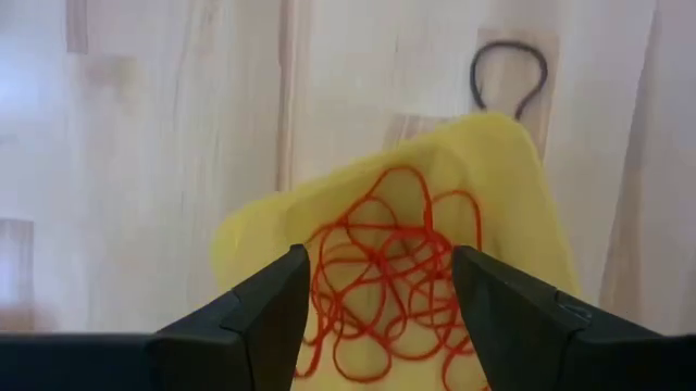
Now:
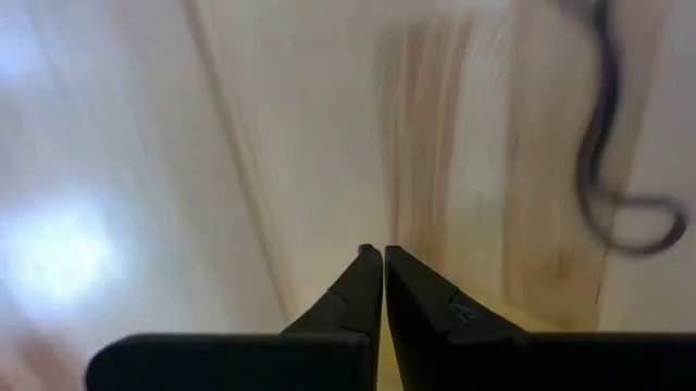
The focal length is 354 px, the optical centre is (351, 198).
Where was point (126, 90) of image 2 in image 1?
[223, 110]
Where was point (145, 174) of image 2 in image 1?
[209, 168]
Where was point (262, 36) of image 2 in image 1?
[325, 101]
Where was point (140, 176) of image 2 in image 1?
[205, 169]
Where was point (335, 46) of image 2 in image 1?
[368, 117]
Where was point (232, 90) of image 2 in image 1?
[295, 127]
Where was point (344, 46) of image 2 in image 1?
[373, 118]
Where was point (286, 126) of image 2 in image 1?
[323, 158]
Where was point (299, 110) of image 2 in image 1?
[335, 150]
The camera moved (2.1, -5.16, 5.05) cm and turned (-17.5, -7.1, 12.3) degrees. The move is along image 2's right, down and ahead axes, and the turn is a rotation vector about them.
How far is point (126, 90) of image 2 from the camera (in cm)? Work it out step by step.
Match in image 1: (223, 110)
Lens distortion: small
With the camera's turn undone = (223, 110) rotated by (17.5, 7.1, -12.3) degrees = (230, 18)
Disparity in x = 230 - 126 = 104 px
Pixels from centre = 230 - 351 = -121 px
Depth = (focal length * move right - pixels from centre * move ahead) / disparity = (354 * 2.1 - (-121) * 5.05) / 104 = (743.4 - (-611.05)) / 104 = 1354.45 / 104 = 13.0 cm
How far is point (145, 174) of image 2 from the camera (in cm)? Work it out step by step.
Match in image 1: (209, 168)
Lens distortion: small
With the camera's turn undone = (209, 168) rotated by (17.5, 7.1, -12.3) degrees = (236, 85)
Disparity in x = 236 - 145 = 91 px
Pixels from centre = 236 - 351 = -115 px
Depth = (focal length * move right - pixels from centre * move ahead) / disparity = (354 * 2.1 - (-115) * 5.05) / 91 = (743.4 - (-580.75)) / 91 = 1324.15 / 91 = 14.6 cm
